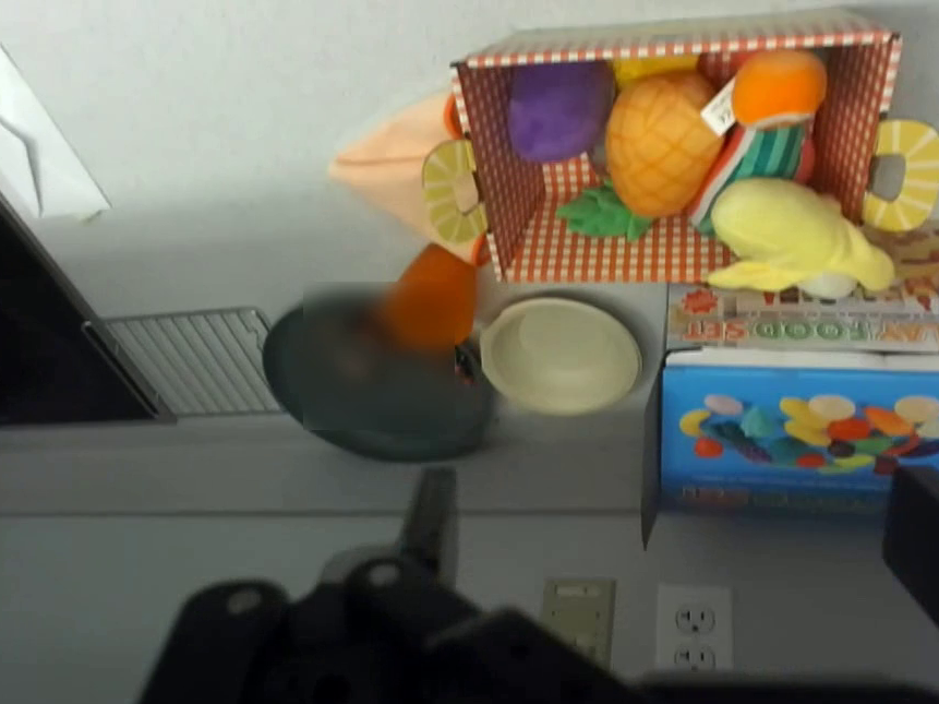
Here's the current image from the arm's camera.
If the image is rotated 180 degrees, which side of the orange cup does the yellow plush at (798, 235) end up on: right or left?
Left
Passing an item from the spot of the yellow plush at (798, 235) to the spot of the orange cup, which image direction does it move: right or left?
Left
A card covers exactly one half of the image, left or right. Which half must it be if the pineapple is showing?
Left
